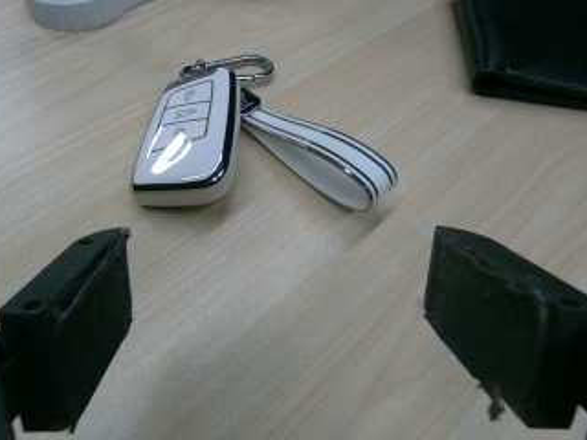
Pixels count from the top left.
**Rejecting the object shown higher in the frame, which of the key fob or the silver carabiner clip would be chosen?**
The key fob

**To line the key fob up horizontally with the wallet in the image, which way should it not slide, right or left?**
Left

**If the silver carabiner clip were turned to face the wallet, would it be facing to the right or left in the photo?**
Right

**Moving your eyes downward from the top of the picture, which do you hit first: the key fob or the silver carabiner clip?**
The silver carabiner clip

